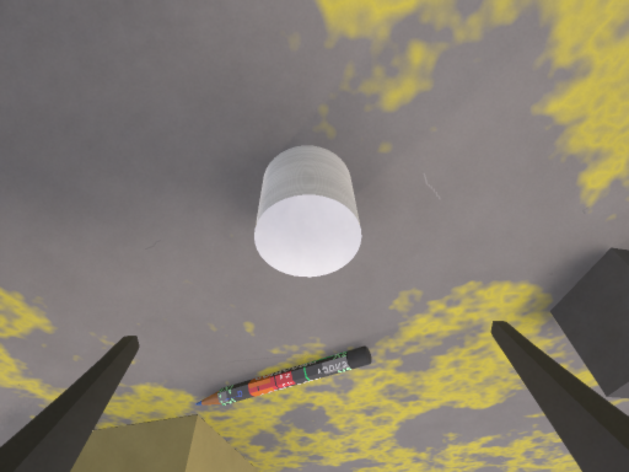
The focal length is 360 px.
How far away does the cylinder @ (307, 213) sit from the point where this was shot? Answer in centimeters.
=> Looks like 11.0 centimeters.
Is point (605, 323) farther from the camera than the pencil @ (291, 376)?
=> No
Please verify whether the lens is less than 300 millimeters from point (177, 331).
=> Yes
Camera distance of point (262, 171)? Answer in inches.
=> Roughly 5.4 inches from the viewpoint.
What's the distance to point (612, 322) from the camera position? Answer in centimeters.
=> Roughly 16.3 centimeters from the viewpoint.
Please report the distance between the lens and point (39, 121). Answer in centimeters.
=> Approximately 12.3 centimeters.
